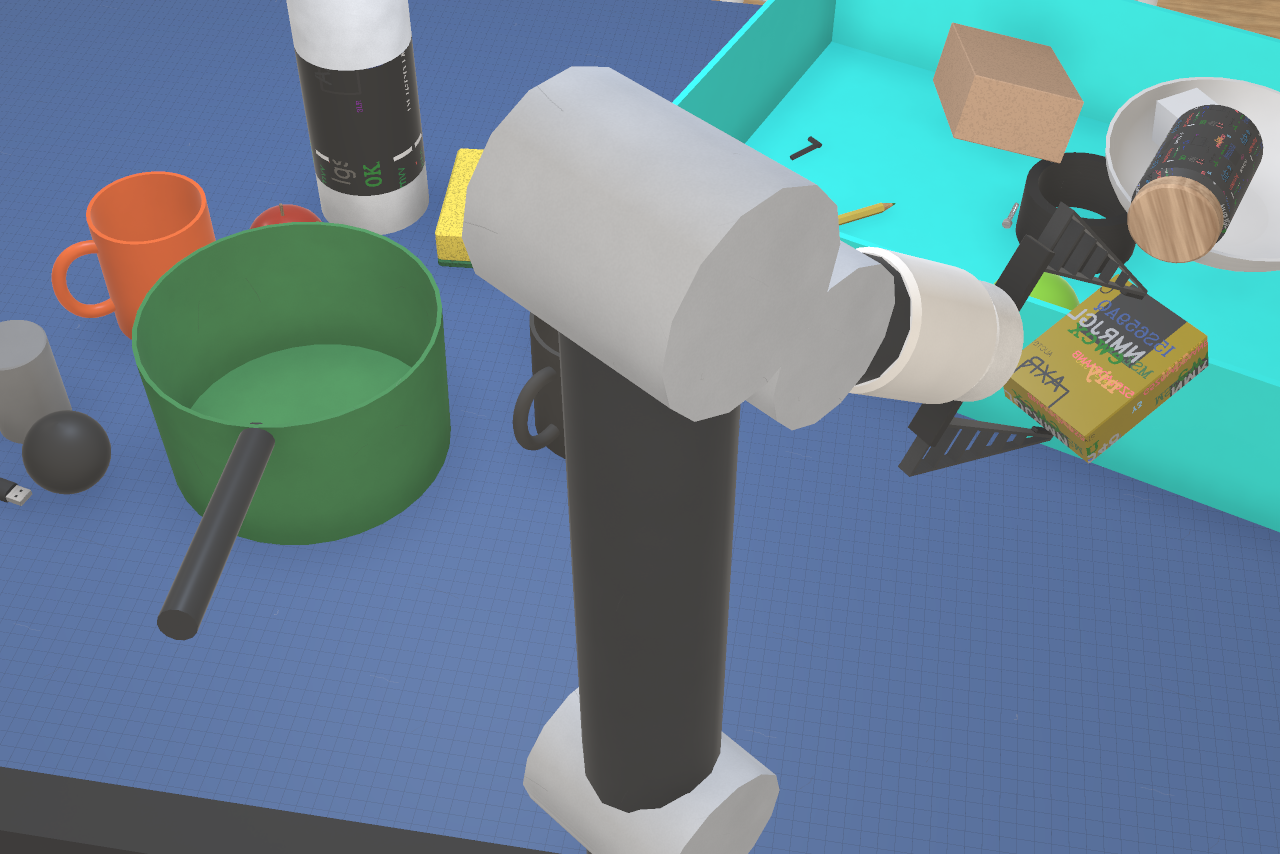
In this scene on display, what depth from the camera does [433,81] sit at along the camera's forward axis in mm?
1441

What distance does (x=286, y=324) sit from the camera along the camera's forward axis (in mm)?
1176

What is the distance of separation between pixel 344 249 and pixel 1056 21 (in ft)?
2.115

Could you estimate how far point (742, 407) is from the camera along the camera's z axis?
115.8 centimetres

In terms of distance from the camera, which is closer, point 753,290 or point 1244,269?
point 753,290

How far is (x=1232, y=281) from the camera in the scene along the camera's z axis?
4.116 ft

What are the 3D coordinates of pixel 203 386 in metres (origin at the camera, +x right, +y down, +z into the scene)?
(-0.314, -0.029, 1.155)

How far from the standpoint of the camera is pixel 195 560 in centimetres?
87.8

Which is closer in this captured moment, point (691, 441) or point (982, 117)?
point (691, 441)

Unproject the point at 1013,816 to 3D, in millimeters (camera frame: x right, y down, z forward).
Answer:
(216, 225, 928)

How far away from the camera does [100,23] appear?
4.929ft

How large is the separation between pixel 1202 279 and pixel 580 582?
81.3cm

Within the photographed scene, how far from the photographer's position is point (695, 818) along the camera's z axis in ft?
2.277

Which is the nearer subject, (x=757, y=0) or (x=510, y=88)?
(x=510, y=88)

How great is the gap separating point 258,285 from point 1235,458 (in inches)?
26.77

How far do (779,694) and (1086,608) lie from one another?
21.3cm

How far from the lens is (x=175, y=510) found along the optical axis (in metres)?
1.085
